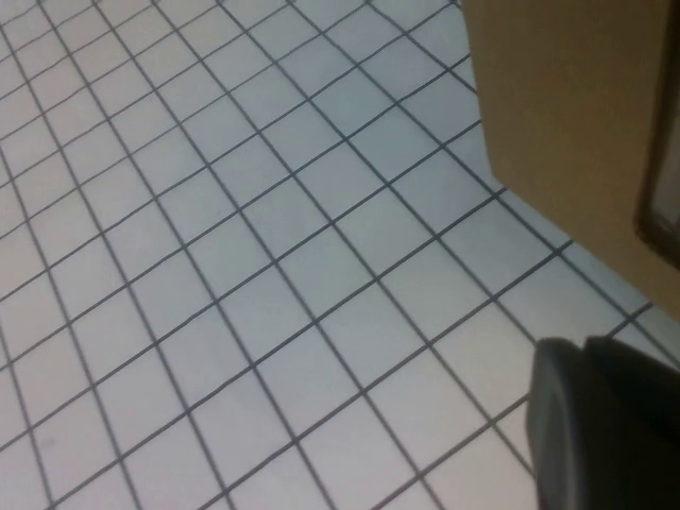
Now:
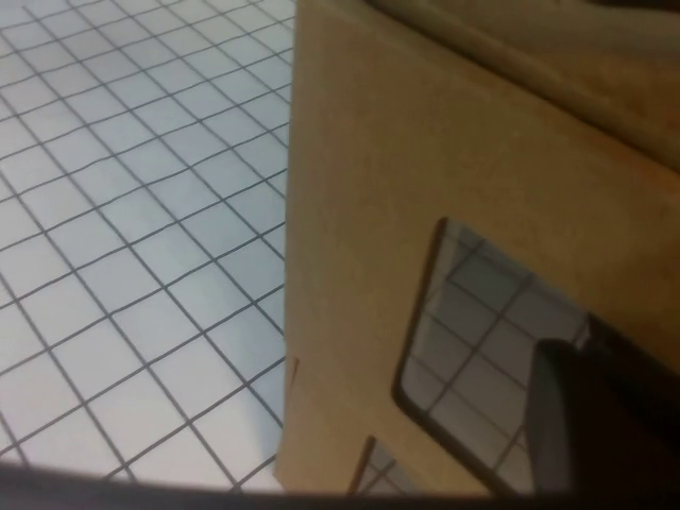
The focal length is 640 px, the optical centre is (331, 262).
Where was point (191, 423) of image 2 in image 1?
[496, 200]
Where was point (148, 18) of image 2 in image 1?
out of view
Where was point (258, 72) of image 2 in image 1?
out of view
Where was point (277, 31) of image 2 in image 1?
out of view
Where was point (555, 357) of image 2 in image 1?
on the gripper
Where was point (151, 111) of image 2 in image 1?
out of view
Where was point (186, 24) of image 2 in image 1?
out of view
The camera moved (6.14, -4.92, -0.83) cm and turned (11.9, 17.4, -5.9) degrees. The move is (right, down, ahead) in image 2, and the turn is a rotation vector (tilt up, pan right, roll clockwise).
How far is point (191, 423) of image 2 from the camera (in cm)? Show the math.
Match in image 1: (496, 200)
Lens distortion: small
Without the rotation = (496, 200) rotated by (-11.9, -17.4, 5.9) degrees = (296, 341)
Disparity in x = 296 - 191 = 105 px
Pixels from centre = 296 - 331 = -35 px
Depth = (focal length · move right - pixels from centre · move ahead) / disparity = (640 · 6.14 - (-35) · (-0.83)) / 105 = (3929.6 - 29.05) / 105 = 3900.55 / 105 = 37.1 cm
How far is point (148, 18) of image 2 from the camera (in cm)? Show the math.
Match in image 1: out of view, so can't triangulate
Depth by eye ≈ 72.7 cm
